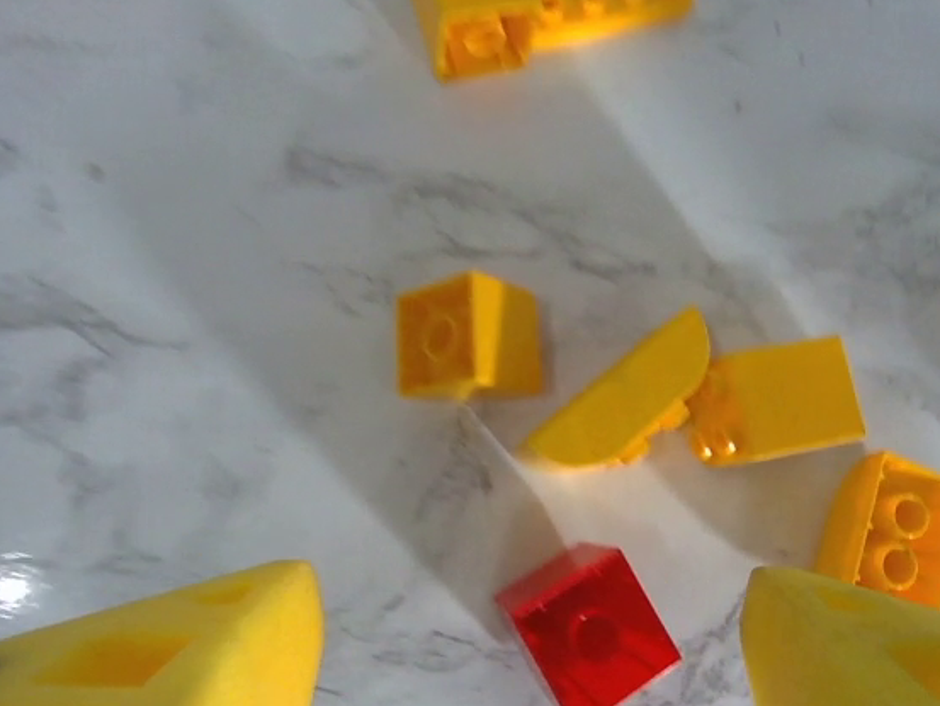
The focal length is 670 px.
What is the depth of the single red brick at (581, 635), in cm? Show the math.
Physical size ≈ 3.1 cm
Endpoints: (535, 663), (646, 597)
Apparent size = sqrt((646 - 535)^2 + (663 - 597)^2) = 129 px
Depth = focal length * physical size / apparent size = 670 * 3.1 / 129 = 16.1 cm
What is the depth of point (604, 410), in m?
0.18
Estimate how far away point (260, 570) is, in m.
0.09
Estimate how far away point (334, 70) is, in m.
0.22
